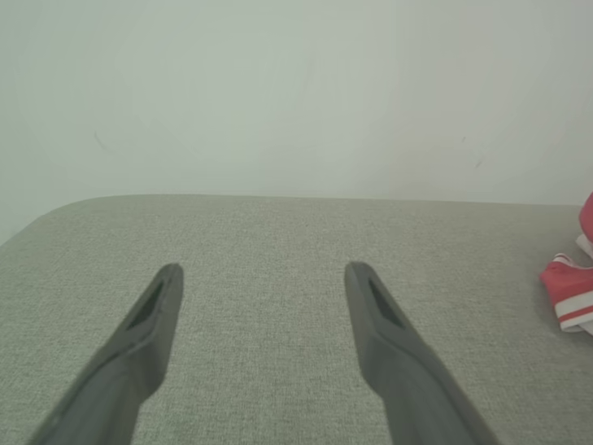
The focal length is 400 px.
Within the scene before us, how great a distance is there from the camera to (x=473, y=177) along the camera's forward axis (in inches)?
25.43

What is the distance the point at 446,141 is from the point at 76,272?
534 mm

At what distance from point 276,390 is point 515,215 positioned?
1.129ft

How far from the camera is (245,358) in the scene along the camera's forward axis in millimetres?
235

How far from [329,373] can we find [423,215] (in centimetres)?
24.7

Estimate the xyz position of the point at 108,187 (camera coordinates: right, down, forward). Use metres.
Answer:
(-0.308, -0.058, 0.634)

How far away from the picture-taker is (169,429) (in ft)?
0.63

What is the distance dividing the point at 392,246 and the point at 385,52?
33.0cm

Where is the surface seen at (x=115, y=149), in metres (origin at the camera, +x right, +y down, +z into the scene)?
(-0.284, -0.116, 0.611)

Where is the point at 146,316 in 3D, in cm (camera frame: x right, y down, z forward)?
(-3.4, 2.1, 8.5)

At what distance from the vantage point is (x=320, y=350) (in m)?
0.24

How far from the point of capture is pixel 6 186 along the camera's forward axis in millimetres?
627

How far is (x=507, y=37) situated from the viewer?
0.57 metres

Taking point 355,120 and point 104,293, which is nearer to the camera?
point 104,293

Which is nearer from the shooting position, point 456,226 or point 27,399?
point 27,399

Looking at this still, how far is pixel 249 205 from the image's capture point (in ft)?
1.47

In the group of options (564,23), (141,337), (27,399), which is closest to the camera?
(141,337)

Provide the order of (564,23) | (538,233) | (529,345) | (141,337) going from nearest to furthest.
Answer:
(141,337)
(529,345)
(538,233)
(564,23)

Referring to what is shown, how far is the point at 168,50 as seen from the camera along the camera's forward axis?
1.847 ft

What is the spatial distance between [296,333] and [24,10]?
0.60 m

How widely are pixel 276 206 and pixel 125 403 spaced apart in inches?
14.84

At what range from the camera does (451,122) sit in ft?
2.01

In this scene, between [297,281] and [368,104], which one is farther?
[368,104]
